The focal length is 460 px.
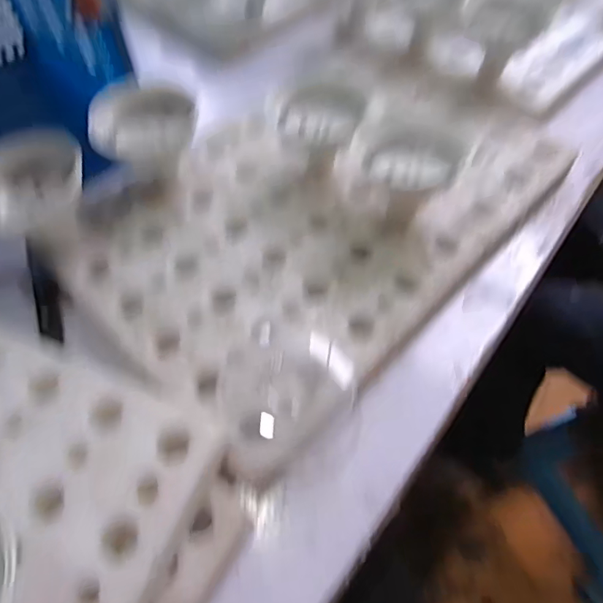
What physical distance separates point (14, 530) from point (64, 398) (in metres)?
0.10

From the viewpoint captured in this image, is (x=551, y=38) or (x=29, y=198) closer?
(x=29, y=198)

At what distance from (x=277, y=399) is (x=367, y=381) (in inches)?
3.69

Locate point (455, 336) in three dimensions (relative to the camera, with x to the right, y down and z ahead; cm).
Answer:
(15.6, 3.5, 46.8)

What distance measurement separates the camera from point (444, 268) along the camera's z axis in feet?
1.55

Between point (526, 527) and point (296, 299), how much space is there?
3.006 ft

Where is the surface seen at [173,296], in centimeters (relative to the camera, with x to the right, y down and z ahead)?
(-12.8, -0.5, 46.1)

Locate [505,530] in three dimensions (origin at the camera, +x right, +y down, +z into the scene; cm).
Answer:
(45.6, 51.1, 102.8)

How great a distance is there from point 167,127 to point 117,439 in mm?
329

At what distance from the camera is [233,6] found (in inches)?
30.10

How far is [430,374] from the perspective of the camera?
447 millimetres

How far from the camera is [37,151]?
1.476 feet

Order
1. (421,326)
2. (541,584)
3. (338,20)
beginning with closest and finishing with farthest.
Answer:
(421,326) → (338,20) → (541,584)

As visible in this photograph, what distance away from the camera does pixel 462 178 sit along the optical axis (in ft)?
1.75

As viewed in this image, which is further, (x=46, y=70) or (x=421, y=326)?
(x=46, y=70)

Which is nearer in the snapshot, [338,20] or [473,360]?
[473,360]

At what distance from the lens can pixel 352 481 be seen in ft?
1.27

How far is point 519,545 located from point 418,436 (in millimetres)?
820

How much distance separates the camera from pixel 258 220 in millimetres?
511

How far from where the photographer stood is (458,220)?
1.655 feet

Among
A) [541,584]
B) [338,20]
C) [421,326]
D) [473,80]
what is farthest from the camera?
[541,584]

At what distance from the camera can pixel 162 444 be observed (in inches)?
13.52

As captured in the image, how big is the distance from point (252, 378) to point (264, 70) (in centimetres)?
58.4
